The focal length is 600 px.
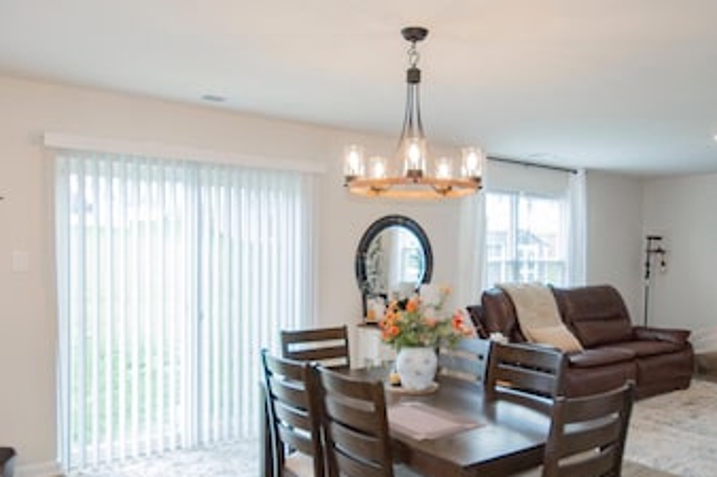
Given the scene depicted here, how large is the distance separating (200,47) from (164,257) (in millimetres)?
1643

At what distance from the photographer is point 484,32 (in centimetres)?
273

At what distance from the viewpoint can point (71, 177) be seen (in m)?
3.90

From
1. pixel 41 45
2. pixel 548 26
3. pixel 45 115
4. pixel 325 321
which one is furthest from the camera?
pixel 325 321

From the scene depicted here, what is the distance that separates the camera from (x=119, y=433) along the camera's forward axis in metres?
4.04

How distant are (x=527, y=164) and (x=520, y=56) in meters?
3.67

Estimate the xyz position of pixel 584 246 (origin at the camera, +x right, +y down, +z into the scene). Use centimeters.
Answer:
(273, 11, 701)

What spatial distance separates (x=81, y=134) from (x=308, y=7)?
2073mm

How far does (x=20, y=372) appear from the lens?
12.3 ft

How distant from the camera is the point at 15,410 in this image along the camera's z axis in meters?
3.73

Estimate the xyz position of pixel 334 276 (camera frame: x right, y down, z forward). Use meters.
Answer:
(-0.18, 0.32, 4.96)

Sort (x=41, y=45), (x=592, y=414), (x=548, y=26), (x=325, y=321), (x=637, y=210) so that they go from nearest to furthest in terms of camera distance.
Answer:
1. (x=592, y=414)
2. (x=548, y=26)
3. (x=41, y=45)
4. (x=325, y=321)
5. (x=637, y=210)

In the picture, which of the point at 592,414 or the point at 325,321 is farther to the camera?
the point at 325,321

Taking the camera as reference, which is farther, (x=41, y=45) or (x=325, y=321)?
(x=325, y=321)

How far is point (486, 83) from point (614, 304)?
400 centimetres

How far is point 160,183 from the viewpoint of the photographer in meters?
4.20

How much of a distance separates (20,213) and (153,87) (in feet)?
3.59

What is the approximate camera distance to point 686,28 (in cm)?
260

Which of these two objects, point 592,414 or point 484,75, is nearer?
point 592,414

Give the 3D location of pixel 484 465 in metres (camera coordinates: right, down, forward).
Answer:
(0.42, 0.75, 1.92)

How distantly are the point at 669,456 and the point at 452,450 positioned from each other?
9.22 feet

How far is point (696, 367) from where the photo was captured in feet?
22.2

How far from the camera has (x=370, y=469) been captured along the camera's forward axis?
2.15 meters
